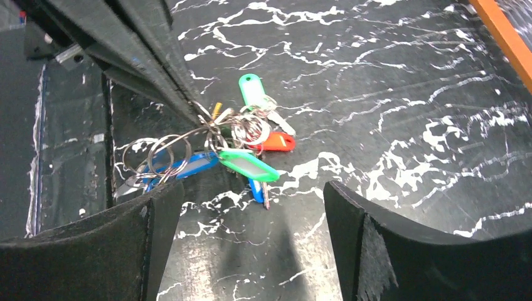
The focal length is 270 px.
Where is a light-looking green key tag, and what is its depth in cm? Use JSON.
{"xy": [237, 159], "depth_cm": 17.1}
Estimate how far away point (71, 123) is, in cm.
28.2
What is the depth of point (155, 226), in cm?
11.1
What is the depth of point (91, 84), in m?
0.299
